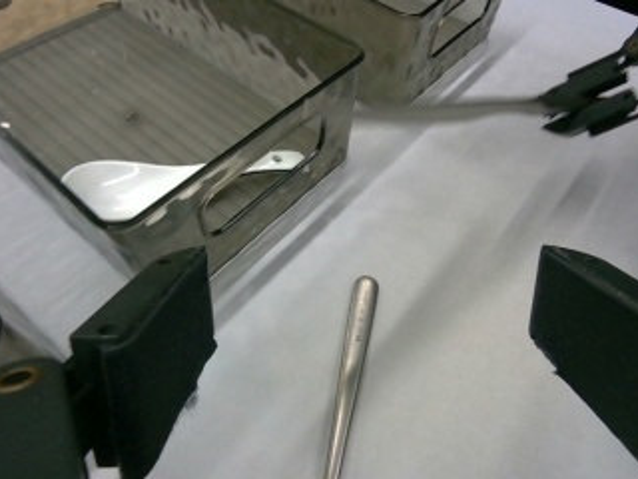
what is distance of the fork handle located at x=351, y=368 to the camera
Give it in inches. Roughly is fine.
around 8 inches
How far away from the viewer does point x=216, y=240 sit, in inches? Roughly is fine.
around 8 inches
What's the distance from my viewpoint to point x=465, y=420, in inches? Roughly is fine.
around 8 inches
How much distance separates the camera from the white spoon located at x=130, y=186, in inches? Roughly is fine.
around 10 inches
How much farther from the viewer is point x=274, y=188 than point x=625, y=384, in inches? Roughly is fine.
around 6 inches
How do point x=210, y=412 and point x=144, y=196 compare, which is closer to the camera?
point x=210, y=412
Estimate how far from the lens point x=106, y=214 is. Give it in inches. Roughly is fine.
around 9 inches
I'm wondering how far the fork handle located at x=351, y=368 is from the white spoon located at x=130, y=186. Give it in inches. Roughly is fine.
around 6 inches
